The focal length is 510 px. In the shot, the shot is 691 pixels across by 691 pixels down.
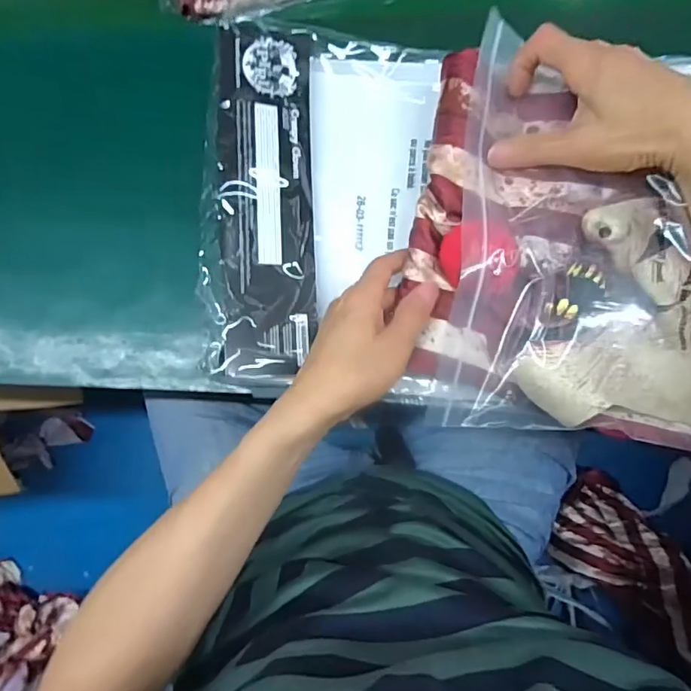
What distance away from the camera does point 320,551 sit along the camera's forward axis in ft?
1.36

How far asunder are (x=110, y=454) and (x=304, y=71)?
3.554 ft

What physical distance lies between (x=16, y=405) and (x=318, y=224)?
3.348 feet

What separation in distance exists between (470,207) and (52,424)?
1203 mm

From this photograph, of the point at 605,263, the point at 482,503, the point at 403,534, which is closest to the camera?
the point at 605,263

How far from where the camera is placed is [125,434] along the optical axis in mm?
1241

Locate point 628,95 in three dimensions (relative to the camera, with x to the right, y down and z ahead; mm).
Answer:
(183, -161, 328)

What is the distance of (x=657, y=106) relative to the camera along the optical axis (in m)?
0.32

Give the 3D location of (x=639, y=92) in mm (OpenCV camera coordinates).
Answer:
(188, -162, 325)

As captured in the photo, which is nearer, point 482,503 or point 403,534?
point 403,534

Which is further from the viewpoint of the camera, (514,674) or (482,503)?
(482,503)

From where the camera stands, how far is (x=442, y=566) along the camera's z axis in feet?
1.26

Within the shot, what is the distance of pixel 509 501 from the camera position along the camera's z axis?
541mm

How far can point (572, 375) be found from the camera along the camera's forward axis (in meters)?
0.35

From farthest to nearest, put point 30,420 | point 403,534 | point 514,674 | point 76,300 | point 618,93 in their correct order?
point 30,420, point 76,300, point 403,534, point 618,93, point 514,674

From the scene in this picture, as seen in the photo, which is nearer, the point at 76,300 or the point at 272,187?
the point at 272,187

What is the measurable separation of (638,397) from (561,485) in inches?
9.05

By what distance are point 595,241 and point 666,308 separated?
69 millimetres

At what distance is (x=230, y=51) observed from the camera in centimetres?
41.8

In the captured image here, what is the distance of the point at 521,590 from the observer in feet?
1.30

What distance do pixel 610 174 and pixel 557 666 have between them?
12.55 inches

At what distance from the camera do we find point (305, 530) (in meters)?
0.45

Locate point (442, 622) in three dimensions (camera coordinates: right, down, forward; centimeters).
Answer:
(6.2, 17.8, 32.7)
